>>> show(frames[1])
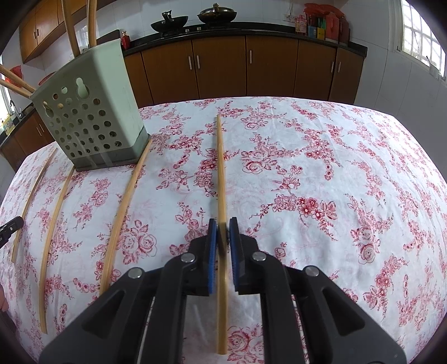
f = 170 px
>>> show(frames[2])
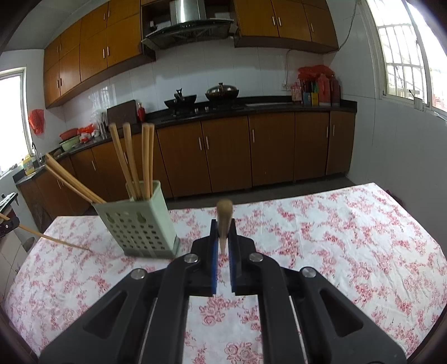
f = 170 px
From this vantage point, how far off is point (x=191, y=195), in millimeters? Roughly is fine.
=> That's 1679 millimeters.
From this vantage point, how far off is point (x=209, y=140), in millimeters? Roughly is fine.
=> The depth is 1352 millimeters.
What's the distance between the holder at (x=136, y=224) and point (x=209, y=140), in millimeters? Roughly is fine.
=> 1171 millimeters
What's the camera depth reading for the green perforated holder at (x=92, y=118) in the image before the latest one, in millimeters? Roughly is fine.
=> It's 131 millimeters away.
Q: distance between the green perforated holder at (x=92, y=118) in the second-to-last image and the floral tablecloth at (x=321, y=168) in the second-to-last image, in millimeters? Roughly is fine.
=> Close to 250 millimeters.
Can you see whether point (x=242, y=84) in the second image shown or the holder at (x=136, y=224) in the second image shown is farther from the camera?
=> Probably point (x=242, y=84) in the second image shown.
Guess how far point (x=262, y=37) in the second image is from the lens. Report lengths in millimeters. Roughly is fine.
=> 1112 millimeters from the camera.
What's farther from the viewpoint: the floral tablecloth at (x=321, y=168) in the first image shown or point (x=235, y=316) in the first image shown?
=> The floral tablecloth at (x=321, y=168) in the first image shown, by depth.
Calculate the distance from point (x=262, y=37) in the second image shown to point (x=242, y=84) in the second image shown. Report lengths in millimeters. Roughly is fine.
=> roughly 604 millimeters
